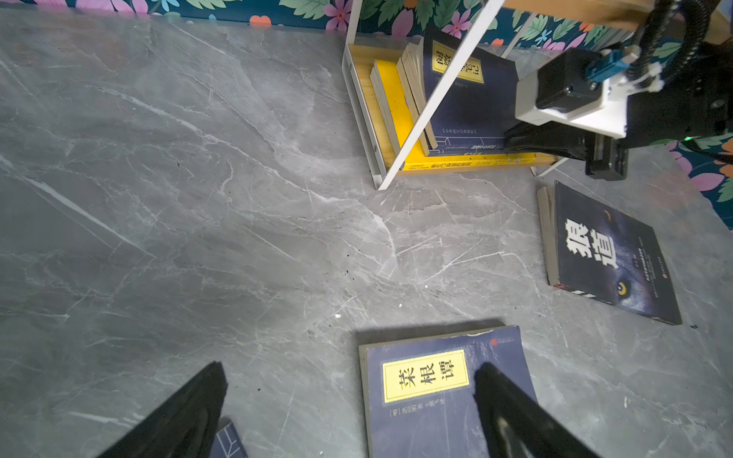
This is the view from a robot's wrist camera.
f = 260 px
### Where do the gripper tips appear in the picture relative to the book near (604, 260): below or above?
Below.

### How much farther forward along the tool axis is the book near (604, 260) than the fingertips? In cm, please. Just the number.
24.6

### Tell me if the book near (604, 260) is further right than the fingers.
Yep.

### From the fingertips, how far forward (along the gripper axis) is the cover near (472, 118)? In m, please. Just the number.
0.252

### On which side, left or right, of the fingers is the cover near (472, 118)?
right

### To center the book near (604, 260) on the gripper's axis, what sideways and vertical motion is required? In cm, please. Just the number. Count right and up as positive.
[35.8, -11.2]

